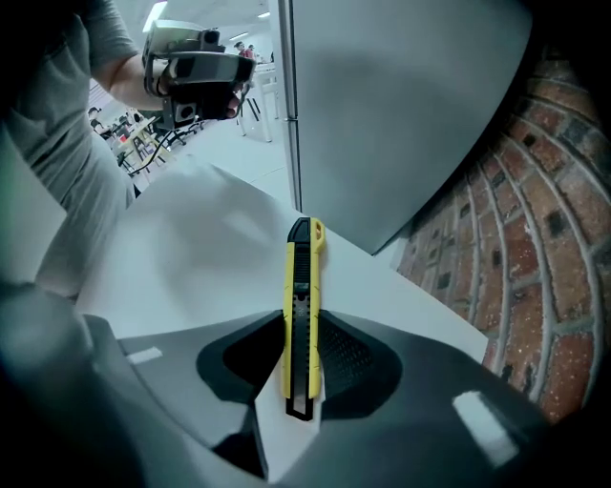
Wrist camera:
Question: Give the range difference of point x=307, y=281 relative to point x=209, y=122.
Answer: -214.4 cm

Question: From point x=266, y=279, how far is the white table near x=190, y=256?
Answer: 9.2 cm

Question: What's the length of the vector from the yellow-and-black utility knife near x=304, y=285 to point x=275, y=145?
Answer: 185.7 cm

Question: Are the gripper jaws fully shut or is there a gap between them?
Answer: Open, with a gap between them

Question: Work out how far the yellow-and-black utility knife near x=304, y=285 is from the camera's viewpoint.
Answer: 10.9 cm

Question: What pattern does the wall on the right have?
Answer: Brick pattern with pale mortar lines

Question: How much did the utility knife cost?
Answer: I can't tell its price from a photo.

